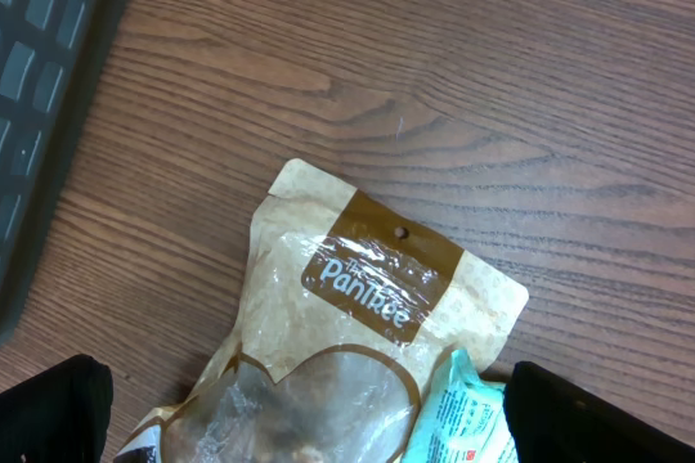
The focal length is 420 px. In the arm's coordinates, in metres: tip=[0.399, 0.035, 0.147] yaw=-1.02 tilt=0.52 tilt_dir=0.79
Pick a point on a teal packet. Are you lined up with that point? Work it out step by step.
Teal packet: at (461, 432)
Spot straight below the gripper: (333, 306)
Gap right in the picture ≈ 0.064 m
Gap up in the picture ≈ -0.059 m
Picture right, in the arm's axes = (cos(yaw), sin(yaw)) = (cos(-1.02), sin(-1.02)) = (0.523, -0.852)
Picture up, in the arm's axes = (-sin(yaw), cos(yaw)) = (0.852, 0.523)
Move = gap right * picture right + gap up * picture up = 0.064 * (0.523, -0.852) + (-0.059) * (0.852, 0.523) = (-0.017, -0.085) m
Goal = tip + move = (0.399, 0.035) + (-0.017, -0.085) = (0.382, -0.050) m
Distance to move = sqrt((-0.017)^2 + (-0.085)^2) = 0.087 m
Lined up (within 0.02 m)? 0.087 >= 0.02, so no
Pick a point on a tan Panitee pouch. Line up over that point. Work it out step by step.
Tan Panitee pouch: at (370, 296)
Spot straight below the gripper: (333, 306)
Gap right in the picture ≈ 0.018 m
Gap up in the picture ≈ 0.005 m
Picture right, in the arm's axes = (cos(yaw), sin(yaw)) = (cos(-1.02), sin(-1.02)) = (0.523, -0.852)
Picture up, in the arm's axes = (-sin(yaw), cos(yaw)) = (0.852, 0.523)
Move = gap right * picture right + gap up * picture up = 0.018 * (0.523, -0.852) + 0.005 * (0.852, 0.523) = (0.014, -0.013) m
Goal = tip + move = (0.399, 0.035) + (0.014, -0.013) = (0.413, 0.022) m
Distance to move = sqrt(0.014^2 + (-0.013)^2) = 0.019 m
Lined up before moving (within 0.02 m)? 0.019 < 0.02, so yes
